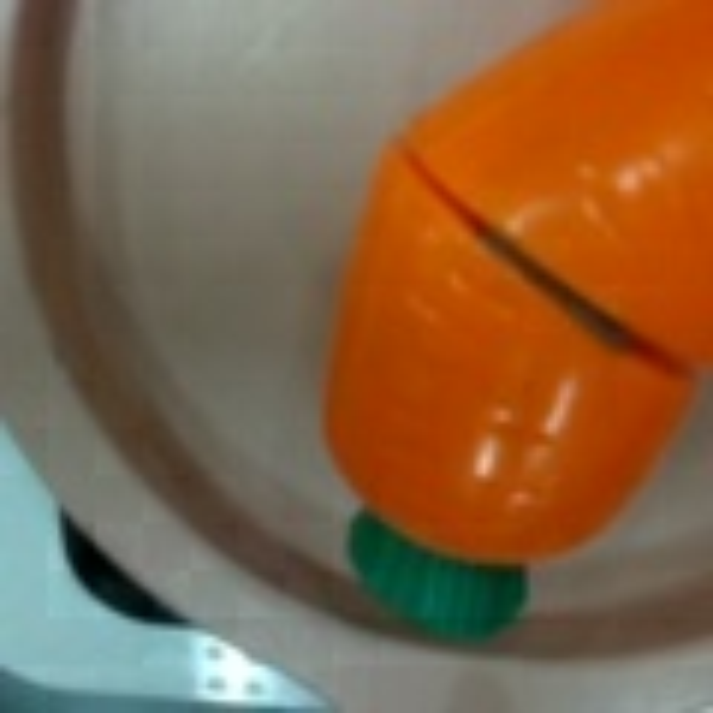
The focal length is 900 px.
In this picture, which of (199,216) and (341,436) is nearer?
(341,436)

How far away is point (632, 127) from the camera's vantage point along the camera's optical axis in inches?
2.64

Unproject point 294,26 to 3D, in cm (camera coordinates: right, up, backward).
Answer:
(-1.0, 3.8, -9.6)

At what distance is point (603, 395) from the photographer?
0.237 feet

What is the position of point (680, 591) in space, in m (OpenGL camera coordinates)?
(0.037, -0.026, -0.115)

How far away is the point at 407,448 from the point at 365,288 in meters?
0.014

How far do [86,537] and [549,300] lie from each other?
9.2cm

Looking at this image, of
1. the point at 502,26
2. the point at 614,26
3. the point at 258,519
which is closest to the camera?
the point at 614,26

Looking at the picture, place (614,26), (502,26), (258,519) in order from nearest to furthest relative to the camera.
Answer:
(614,26) → (502,26) → (258,519)

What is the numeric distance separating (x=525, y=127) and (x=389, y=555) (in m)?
0.046

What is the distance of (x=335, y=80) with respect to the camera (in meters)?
0.098

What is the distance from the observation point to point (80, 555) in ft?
0.444

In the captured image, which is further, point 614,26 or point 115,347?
point 115,347

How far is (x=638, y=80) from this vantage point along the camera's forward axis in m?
0.068

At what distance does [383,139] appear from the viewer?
0.100 metres

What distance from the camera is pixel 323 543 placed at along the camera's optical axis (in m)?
0.117

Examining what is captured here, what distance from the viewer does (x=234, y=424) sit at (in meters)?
0.114

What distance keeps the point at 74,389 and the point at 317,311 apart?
29 mm

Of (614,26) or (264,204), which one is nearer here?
(614,26)

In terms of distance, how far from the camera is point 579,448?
0.245ft

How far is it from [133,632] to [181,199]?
71 mm

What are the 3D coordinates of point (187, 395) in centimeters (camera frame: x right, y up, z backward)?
(-2.5, -0.1, -11.3)

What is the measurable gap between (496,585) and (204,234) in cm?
5.2
